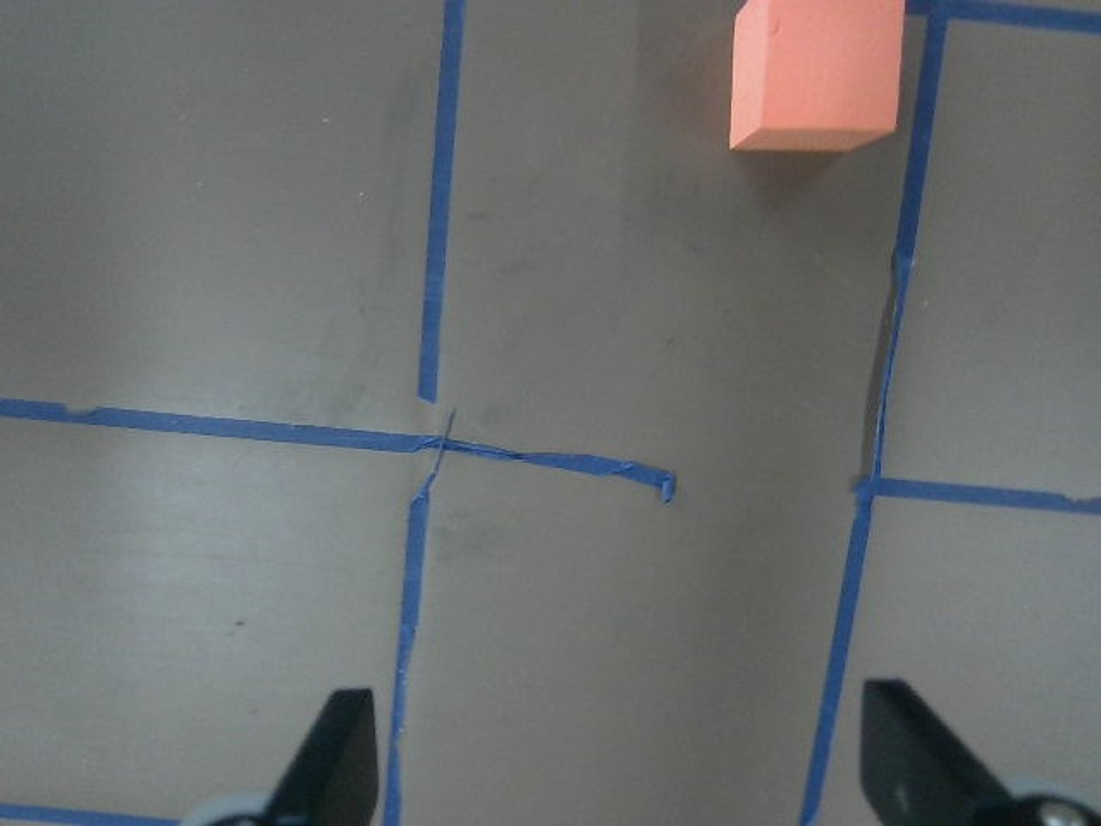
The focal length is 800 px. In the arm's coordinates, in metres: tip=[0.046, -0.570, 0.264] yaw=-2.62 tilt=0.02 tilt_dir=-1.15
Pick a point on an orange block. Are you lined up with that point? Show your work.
Orange block: at (816, 61)
Going straight down, the gripper lands at: (577, 472)
Gap right in the picture ≈ 0.104 m
Gap up in the picture ≈ 0.187 m
Picture right, in the arm's axes = (cos(yaw), sin(yaw)) = (cos(-2.62), sin(-2.62)) = (-0.867, -0.498)
Picture up, in the arm's axes = (-sin(yaw), cos(yaw)) = (0.498, -0.867)
Move = gap right × picture right + gap up × picture up = 0.104 × (-0.867, -0.498) + 0.187 × (0.498, -0.867) = (0.003, -0.214) m
Goal = tip + move = (0.046, -0.570) + (0.003, -0.214) = (0.049, -0.784) m
Length of the move = √(0.003² + (-0.214)²) = 0.214 m
Lined up (within 0.02 m)? 0.214 ≥ 0.02, so no
